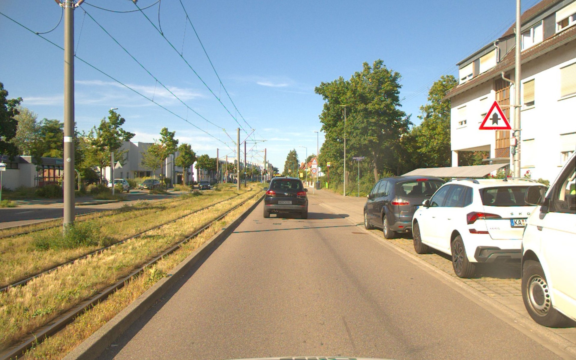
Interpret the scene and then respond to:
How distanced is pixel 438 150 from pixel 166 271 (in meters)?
44.9

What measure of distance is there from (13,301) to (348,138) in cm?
4295

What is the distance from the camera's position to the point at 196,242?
11615 mm

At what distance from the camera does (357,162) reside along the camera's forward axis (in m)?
52.0

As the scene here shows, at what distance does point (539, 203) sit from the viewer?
4902mm

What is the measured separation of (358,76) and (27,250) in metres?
44.7

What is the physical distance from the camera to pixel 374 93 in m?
47.5

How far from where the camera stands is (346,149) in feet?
168

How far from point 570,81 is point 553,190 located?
18.6 metres

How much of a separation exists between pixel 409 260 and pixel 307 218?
399 inches

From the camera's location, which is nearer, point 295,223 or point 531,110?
point 295,223

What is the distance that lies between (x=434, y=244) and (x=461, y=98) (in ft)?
83.2

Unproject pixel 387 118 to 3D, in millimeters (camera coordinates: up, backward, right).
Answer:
(5182, -44796, 8795)

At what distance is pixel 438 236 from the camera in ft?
30.0

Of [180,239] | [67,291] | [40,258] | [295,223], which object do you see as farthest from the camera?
[295,223]

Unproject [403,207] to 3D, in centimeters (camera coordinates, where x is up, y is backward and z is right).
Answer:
(-75, -1241, 283)

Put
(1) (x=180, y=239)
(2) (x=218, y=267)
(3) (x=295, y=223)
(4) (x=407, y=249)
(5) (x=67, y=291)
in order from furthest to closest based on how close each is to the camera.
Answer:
(3) (x=295, y=223) > (1) (x=180, y=239) > (4) (x=407, y=249) > (2) (x=218, y=267) > (5) (x=67, y=291)

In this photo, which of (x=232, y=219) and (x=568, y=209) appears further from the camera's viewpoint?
(x=232, y=219)

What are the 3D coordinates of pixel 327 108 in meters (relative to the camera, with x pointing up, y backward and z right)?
(6.92, -51.24, 3.70)

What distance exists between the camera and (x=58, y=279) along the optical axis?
751cm

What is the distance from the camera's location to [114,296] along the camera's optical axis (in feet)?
21.9

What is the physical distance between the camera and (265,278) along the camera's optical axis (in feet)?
24.8

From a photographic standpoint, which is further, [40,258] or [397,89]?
[397,89]
